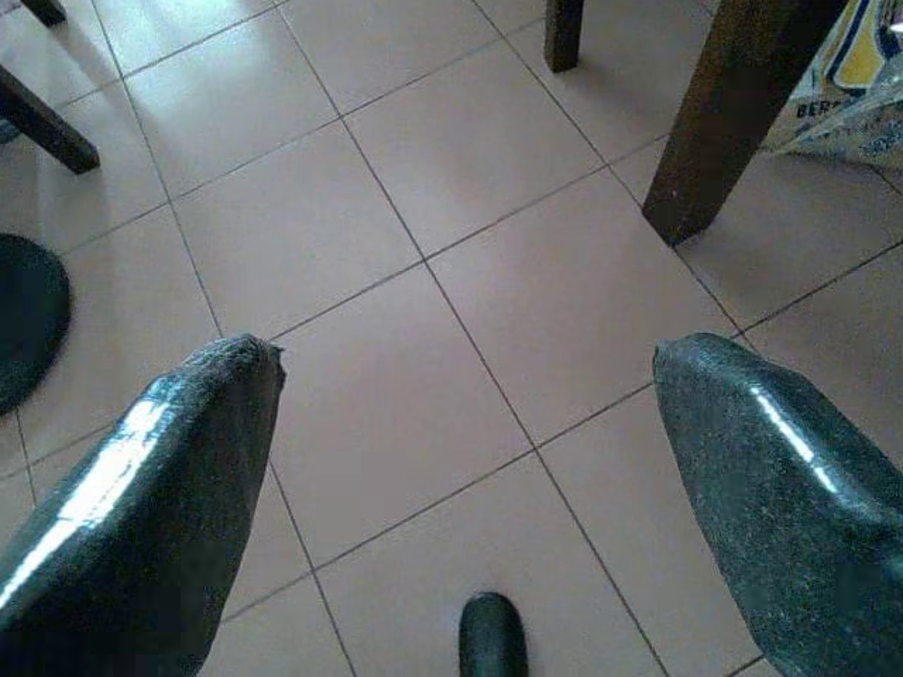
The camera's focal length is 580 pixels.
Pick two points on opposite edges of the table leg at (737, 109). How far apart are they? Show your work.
Real size: about 8.3 cm
Endpoints: (692, 82), (768, 128)
Size in the image = sqrt((768 - 692)^2 + (128 - 82)^2) = 89 px
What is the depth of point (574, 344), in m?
0.700
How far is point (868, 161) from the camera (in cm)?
71.9
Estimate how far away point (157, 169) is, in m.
0.886
